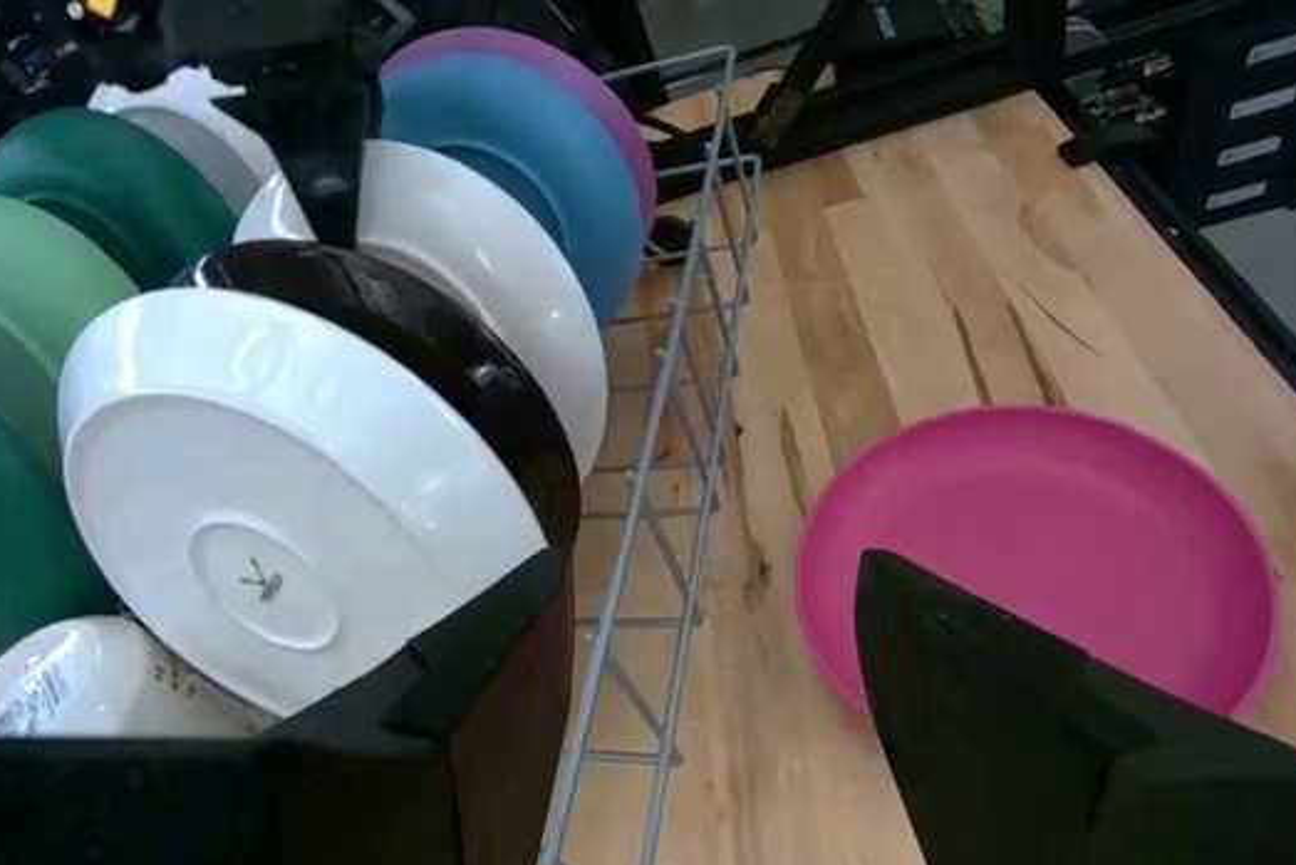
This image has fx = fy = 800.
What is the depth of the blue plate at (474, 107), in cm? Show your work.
True size ≈ 16.0 cm
Opposite edges: (419, 65), (640, 256)
Apparent size = √((640 − 419)² + (256 − 65)²) = 292 px
Depth = focal length × true size / apparent size = 800 × 16.0 / 292 = 43.8 cm
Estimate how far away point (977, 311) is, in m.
0.505
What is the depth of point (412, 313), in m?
0.286
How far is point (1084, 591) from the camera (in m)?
0.367
